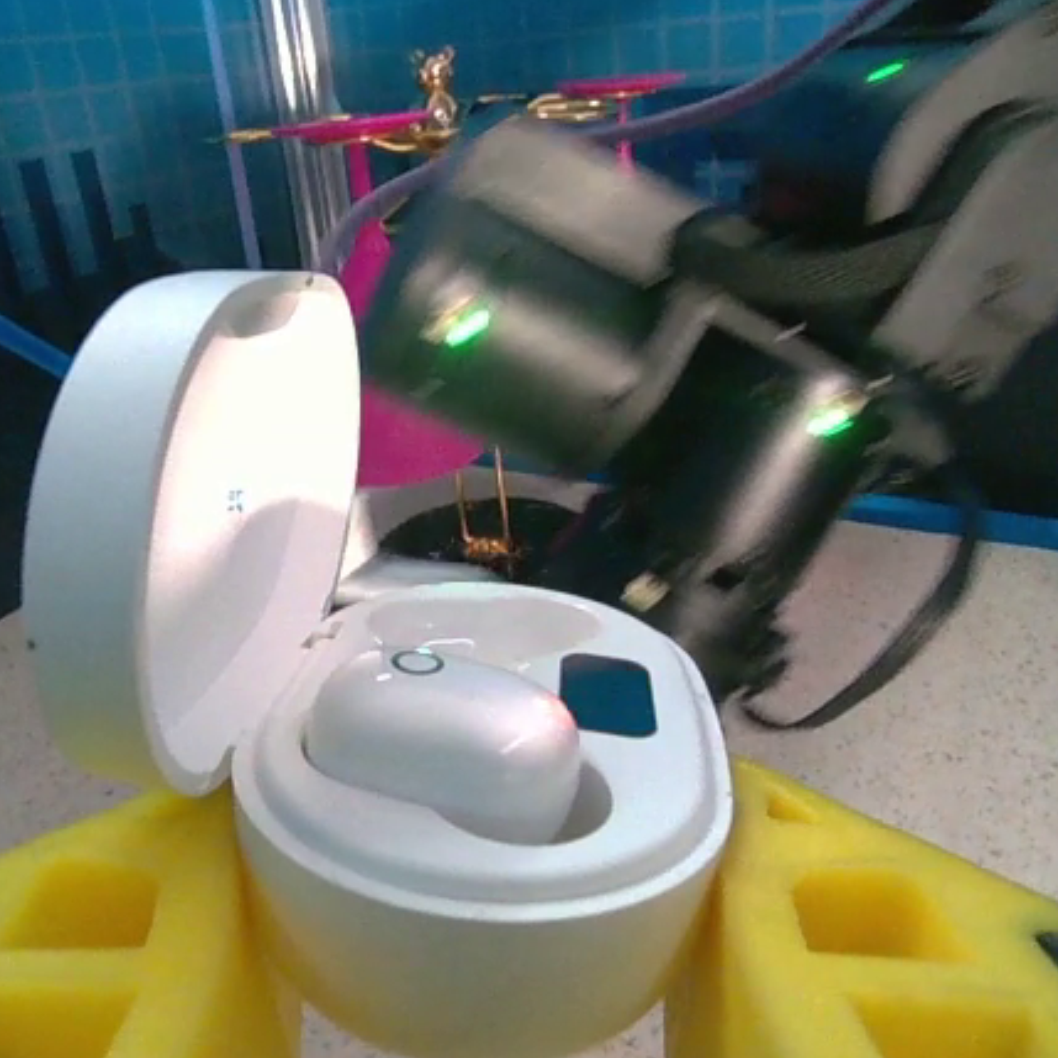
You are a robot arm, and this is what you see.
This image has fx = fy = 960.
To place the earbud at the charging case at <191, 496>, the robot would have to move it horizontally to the left in the image.
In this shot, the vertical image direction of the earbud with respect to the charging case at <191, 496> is down.
